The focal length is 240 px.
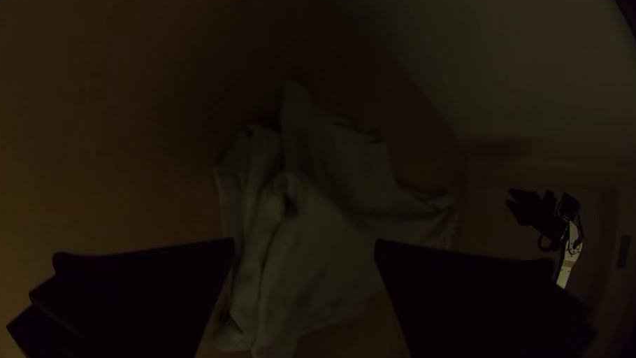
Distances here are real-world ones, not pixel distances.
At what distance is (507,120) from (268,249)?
74.6 centimetres

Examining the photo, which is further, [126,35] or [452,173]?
[452,173]

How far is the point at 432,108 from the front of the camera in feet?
1.772

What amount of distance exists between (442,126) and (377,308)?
49.3 centimetres

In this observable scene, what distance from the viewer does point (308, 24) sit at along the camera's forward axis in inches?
9.71

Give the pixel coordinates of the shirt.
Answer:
(333, 222)

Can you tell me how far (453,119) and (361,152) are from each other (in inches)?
20.51

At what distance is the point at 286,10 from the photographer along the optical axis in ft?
0.733

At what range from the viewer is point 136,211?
0.132 metres

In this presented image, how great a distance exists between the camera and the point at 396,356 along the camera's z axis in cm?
46.4

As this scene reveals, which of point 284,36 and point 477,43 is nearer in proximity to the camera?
point 284,36

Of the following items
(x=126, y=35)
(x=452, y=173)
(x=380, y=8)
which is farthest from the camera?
(x=452, y=173)

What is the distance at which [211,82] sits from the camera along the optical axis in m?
0.172

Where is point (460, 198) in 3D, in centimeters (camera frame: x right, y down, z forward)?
(51.4, 7.0, 76.3)

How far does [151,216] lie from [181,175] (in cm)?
3.8

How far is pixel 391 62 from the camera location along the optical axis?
0.396 metres

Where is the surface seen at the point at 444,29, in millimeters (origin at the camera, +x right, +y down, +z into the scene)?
(212, -244, 300)

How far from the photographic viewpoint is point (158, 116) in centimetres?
14.3
